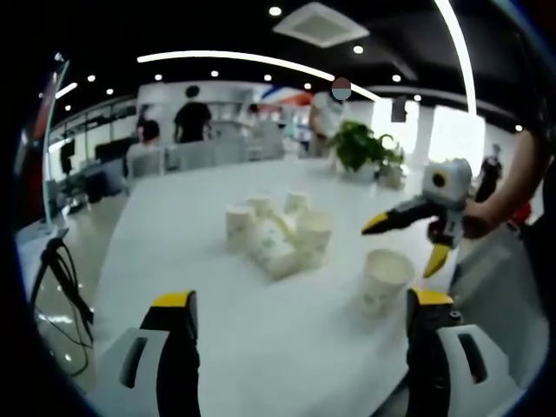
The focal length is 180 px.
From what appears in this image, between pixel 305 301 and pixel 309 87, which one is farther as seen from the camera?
pixel 309 87

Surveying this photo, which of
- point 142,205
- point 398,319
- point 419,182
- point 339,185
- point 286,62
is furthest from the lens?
point 286,62

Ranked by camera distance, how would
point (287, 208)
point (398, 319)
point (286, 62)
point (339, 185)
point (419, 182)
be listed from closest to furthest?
point (398, 319), point (287, 208), point (339, 185), point (419, 182), point (286, 62)

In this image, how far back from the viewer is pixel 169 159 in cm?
95.1

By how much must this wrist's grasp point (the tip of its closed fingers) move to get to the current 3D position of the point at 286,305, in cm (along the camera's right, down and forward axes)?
(-1.2, 7.9, 11.5)

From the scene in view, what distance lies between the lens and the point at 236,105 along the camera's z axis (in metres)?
4.185

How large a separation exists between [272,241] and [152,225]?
1.168 ft

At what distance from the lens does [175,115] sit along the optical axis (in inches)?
70.85

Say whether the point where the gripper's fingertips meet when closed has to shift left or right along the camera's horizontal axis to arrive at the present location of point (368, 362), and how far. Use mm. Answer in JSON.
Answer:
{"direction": "right", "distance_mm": 88}

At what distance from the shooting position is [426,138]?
12.938 ft

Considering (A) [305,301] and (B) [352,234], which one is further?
(B) [352,234]

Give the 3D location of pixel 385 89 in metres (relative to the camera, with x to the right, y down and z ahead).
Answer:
(2.458, -3.413, 3.855)

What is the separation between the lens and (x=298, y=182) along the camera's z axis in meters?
0.805

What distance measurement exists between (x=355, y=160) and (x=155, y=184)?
3.231ft

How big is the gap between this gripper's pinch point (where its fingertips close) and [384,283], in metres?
0.126

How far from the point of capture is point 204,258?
12.21 inches

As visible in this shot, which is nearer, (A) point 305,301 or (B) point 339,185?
(A) point 305,301

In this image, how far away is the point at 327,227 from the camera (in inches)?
11.87

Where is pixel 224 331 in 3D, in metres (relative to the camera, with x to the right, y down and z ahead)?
(-0.090, 0.148, 0.186)

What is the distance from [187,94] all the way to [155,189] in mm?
2123

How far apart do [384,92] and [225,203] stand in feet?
19.466

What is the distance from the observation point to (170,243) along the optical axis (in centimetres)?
33.2

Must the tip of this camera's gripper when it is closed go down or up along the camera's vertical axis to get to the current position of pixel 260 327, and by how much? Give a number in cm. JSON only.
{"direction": "down", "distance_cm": 9.5}

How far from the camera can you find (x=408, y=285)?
0.273 meters

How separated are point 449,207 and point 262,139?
2631mm

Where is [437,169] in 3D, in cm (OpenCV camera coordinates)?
(21.0, -6.5, 21.2)

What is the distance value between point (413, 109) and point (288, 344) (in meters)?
6.011
